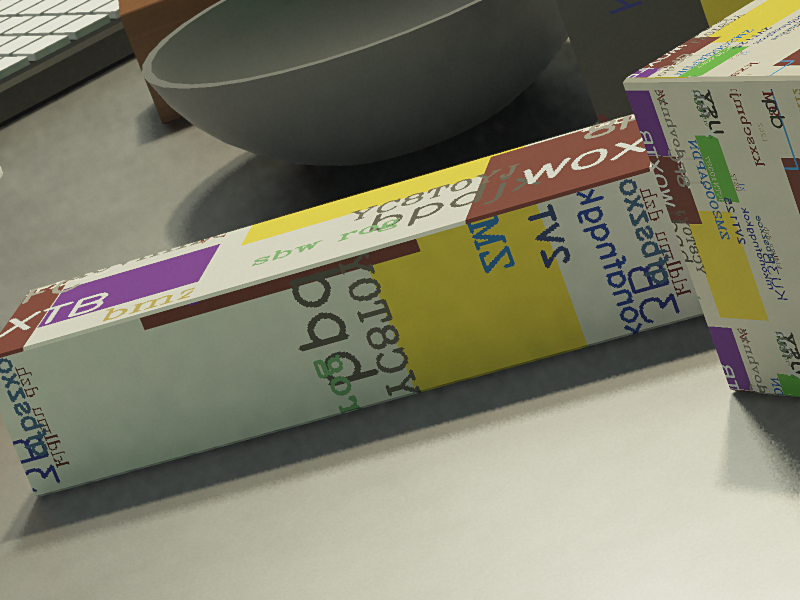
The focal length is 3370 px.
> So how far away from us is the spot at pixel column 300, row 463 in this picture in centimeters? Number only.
79.0
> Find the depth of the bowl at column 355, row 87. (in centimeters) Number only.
95.9
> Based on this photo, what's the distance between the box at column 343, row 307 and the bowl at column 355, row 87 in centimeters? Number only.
17.0
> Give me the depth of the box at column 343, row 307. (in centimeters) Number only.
80.0
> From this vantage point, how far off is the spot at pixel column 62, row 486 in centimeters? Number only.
83.0
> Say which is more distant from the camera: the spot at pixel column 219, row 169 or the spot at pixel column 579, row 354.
spot at pixel column 219, row 169
